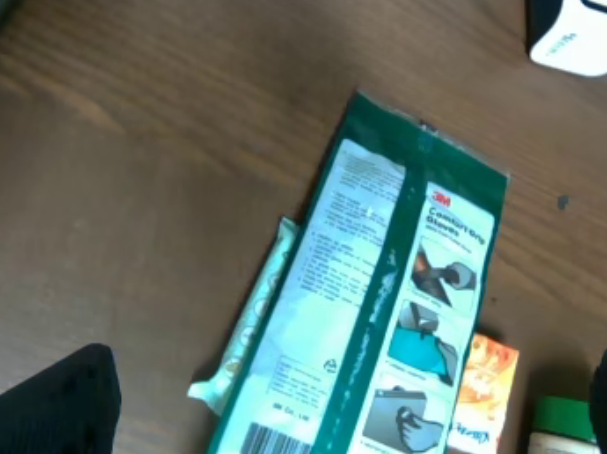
Input: Turning the photo 90 degrees so its right edge becomes the bottom, would the green lid be below or above the gripper?
Output: below
Input: If I tell you to grab whichever is farther left in the image, which do you take, the package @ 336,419 or the packet @ 208,391?
Output: the packet
Input: Counting objects from the left edge of the photo, would the packet @ 208,391 be counted before the package?
Output: yes
